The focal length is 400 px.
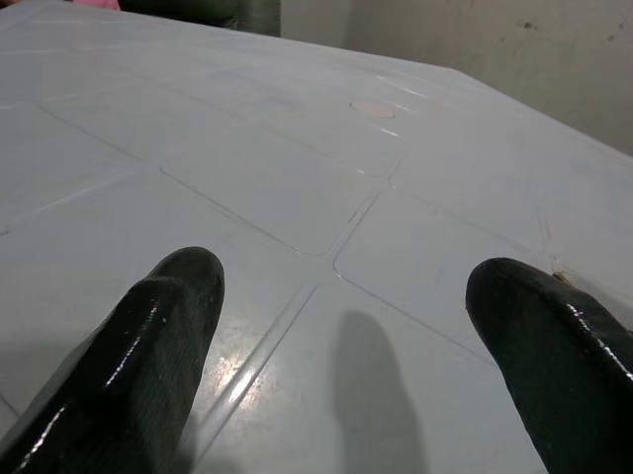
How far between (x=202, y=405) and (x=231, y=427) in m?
0.011

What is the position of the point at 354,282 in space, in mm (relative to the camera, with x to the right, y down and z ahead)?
(15, 20, 177)

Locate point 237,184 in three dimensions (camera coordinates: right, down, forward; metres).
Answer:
(-0.047, -0.030, 0.228)

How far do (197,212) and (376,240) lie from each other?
3.60 inches

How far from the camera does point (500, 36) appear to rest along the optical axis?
0.963 meters

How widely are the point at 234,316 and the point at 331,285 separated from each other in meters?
0.045

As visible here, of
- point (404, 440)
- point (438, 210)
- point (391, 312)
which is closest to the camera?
point (404, 440)

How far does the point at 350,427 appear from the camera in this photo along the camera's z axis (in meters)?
0.120

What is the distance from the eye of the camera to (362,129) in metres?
0.361

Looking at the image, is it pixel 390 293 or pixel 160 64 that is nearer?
pixel 390 293

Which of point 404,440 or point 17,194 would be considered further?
point 17,194

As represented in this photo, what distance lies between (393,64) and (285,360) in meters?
0.727

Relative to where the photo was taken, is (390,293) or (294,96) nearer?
(390,293)

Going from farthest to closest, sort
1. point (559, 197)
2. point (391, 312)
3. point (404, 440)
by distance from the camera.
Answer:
point (559, 197) → point (391, 312) → point (404, 440)

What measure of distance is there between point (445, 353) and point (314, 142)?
0.663 ft

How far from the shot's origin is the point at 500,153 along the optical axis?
39.2 centimetres

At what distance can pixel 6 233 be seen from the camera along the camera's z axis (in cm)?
15.6

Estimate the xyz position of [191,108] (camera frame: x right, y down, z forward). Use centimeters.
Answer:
(-10.3, -10.4, 31.9)

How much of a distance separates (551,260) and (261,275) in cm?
17.0

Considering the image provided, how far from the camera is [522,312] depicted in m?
0.081

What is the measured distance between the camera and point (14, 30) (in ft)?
1.329

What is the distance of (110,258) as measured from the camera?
0.157 metres

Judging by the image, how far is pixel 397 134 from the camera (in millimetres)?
371
